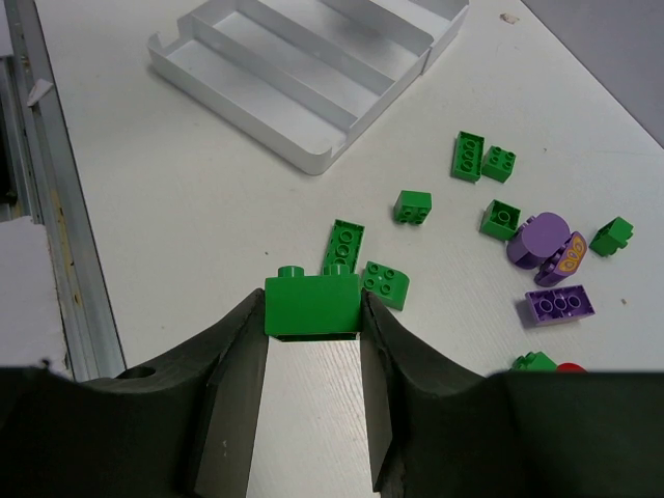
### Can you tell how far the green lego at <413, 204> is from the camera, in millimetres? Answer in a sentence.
The distance between the lens and the green lego at <413, 204> is 418 millimetres.

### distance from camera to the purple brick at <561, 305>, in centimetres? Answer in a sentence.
From the lens, the purple brick at <561, 305> is about 40.3 centimetres away.

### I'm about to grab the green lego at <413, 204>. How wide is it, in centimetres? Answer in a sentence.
The estimated width of the green lego at <413, 204> is 3.7 centimetres.

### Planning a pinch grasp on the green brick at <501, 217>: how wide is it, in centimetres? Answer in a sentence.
Measured across, the green brick at <501, 217> comes to 3.7 centimetres.

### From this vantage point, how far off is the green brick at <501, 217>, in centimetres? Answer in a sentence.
The green brick at <501, 217> is at a depth of 44.6 centimetres.

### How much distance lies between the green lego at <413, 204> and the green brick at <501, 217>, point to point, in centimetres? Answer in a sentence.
In the real scene, the green lego at <413, 204> and the green brick at <501, 217> are separated by 10.7 centimetres, point to point.

